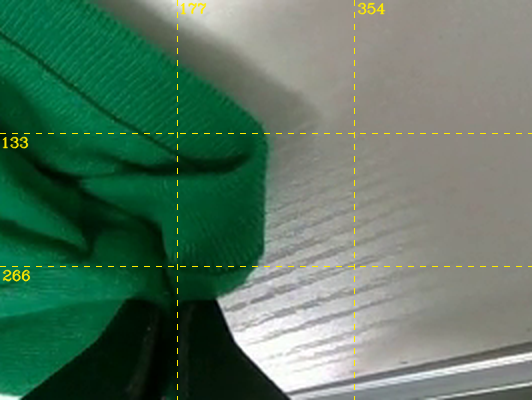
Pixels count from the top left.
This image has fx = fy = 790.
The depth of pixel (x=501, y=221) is 4.7 inches.
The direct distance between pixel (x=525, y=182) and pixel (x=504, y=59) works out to 0.9 inches.
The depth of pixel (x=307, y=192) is 4.8 inches.
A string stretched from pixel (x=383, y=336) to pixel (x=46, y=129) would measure 2.9 inches.
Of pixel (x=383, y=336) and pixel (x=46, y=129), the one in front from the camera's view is pixel (x=46, y=129).
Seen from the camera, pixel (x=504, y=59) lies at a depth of 3.9 inches.
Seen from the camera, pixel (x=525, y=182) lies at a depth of 4.5 inches.
